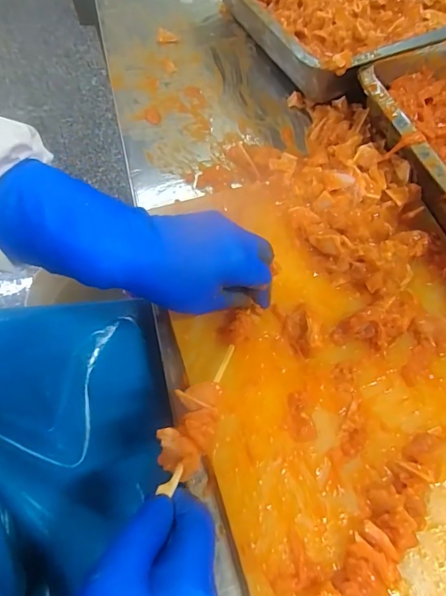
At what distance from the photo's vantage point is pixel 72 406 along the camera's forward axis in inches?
15.23

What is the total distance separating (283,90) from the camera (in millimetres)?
505

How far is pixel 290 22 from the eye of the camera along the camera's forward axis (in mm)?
497

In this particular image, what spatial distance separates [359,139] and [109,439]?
379 millimetres

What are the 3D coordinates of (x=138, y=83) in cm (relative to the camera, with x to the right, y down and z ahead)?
(-10.2, -26.4, 50.9)

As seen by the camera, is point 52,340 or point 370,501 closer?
point 370,501

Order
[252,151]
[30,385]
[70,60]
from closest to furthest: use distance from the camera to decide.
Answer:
[30,385]
[252,151]
[70,60]

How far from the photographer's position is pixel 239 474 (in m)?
0.323

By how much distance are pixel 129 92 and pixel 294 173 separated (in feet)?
0.765

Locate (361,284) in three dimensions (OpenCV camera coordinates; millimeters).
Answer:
(128, -14, 382)

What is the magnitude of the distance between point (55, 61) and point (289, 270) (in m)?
1.971

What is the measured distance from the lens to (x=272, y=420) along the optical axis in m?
0.338

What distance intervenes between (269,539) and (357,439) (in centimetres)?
9.4

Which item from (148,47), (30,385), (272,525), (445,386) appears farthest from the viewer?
(148,47)

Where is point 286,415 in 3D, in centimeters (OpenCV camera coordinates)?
(5.1, 9.0, 33.9)

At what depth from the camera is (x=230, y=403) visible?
0.340 m

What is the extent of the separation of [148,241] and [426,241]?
0.259 meters

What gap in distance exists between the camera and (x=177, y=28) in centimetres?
55.0

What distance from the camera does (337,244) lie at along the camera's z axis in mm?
377

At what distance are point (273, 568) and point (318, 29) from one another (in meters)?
0.541

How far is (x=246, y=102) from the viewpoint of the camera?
497mm

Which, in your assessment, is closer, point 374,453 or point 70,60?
point 374,453
